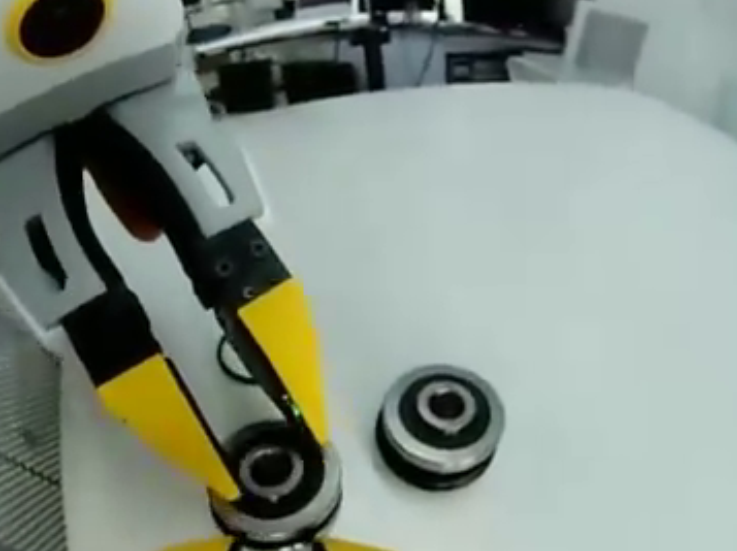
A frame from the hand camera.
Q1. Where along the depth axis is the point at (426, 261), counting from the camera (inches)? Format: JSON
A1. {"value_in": 9.6}

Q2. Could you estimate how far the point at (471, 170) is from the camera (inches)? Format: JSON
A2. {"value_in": 14.1}

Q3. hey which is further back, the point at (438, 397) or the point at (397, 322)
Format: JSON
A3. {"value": "point at (397, 322)"}

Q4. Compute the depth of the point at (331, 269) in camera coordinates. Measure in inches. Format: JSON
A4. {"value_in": 9.4}

